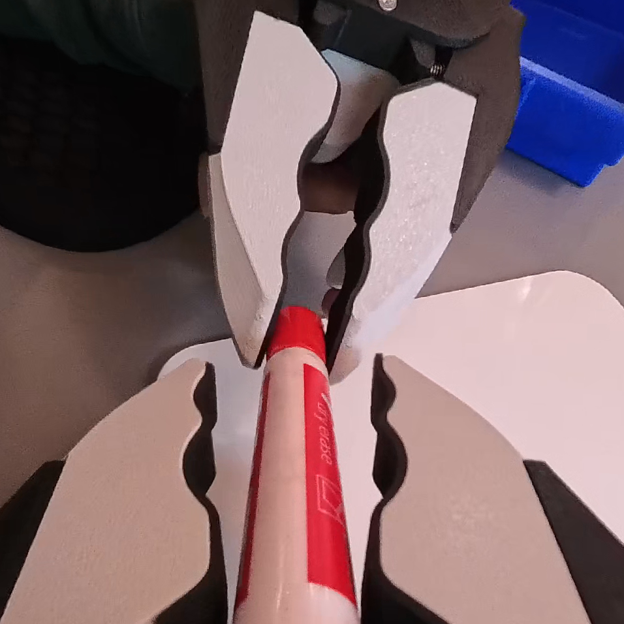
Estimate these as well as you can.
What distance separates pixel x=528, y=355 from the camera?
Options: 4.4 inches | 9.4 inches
9.4 inches
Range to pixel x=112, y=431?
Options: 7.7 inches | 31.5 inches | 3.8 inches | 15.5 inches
3.8 inches
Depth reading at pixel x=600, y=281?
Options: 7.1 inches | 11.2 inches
11.2 inches
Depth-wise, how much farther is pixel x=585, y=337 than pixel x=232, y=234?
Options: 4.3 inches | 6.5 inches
4.3 inches
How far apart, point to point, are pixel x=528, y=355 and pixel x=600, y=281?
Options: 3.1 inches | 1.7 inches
3.1 inches
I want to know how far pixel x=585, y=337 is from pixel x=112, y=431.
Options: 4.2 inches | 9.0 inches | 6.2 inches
9.0 inches
